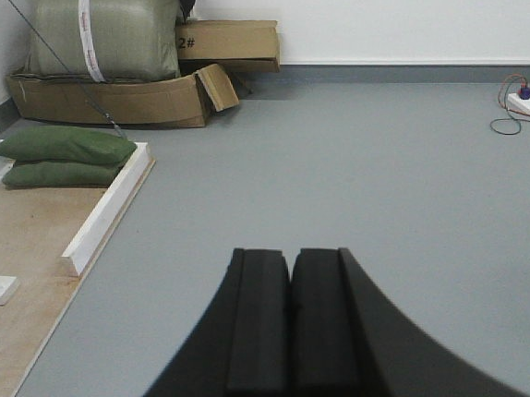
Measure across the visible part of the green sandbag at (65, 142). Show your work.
Actual span ≈ 13.2 cm
Endpoints: (65, 160), (66, 125)
Span in pixels = √((66 − 65)² + (160 − 125)²) = 35 px
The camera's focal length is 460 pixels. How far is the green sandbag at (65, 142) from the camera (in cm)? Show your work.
Depth = focal length × actual span ÷ span in pixels = 460 × 13.2 ÷ 35 = 173.5 cm
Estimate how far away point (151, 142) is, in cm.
204.7
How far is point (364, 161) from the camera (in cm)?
186.5
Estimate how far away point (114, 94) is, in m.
2.035
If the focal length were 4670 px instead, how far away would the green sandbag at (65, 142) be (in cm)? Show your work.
Depth = focal length × actual span ÷ span in pixels = 4670 × 13.2 ÷ 35 = 1761.3 cm
